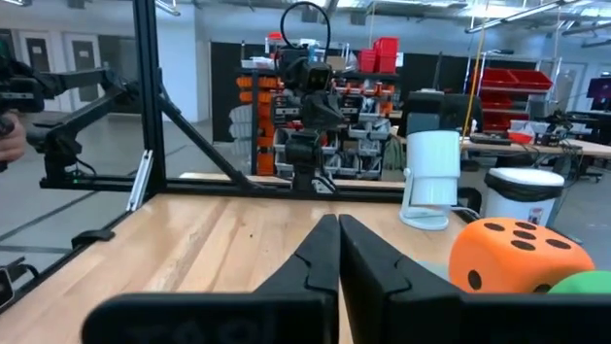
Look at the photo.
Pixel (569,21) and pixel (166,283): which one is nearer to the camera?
Pixel (166,283) sits closer.
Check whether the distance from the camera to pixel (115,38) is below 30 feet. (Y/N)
Y.
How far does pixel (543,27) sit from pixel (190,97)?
I get 17.6 feet.
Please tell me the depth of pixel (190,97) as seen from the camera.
Around 15.9 feet.
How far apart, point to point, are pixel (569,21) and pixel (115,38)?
Straight line: 21.1 feet.
